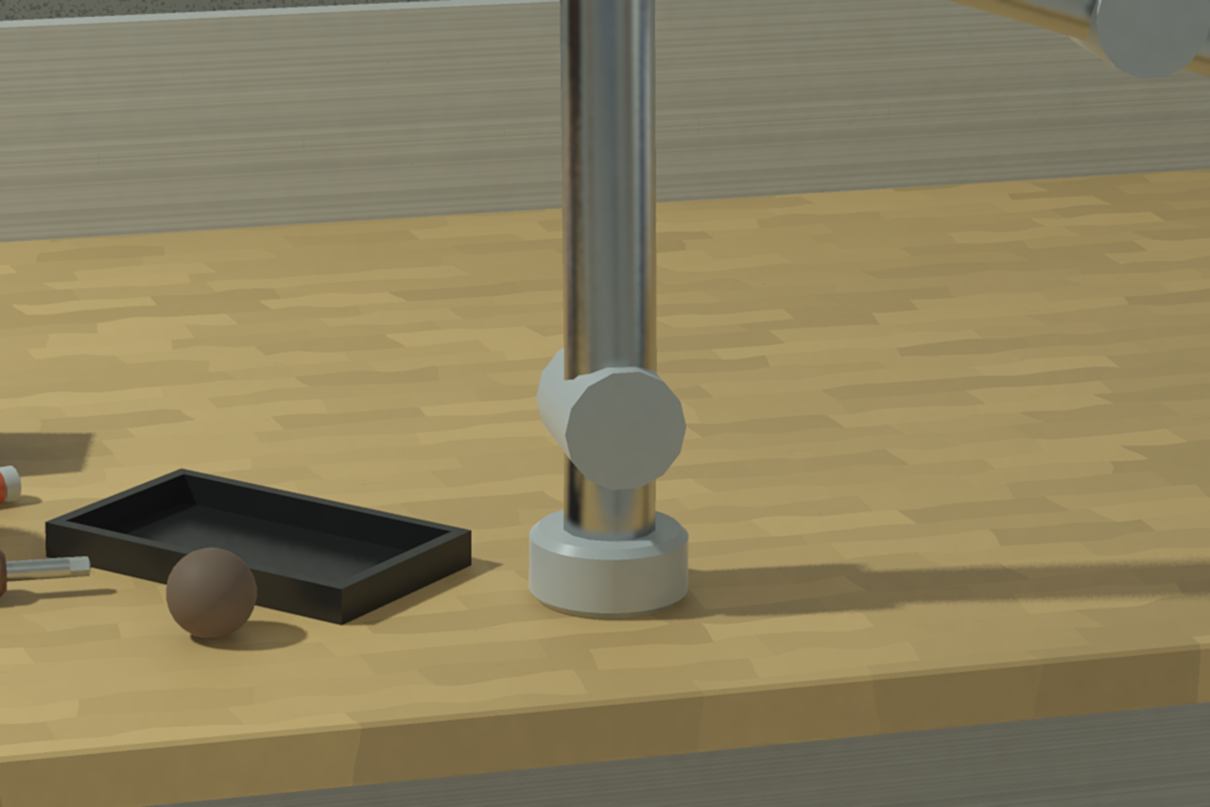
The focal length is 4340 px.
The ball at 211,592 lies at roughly 2.03 m from the camera.
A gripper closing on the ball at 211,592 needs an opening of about 0.04 m.
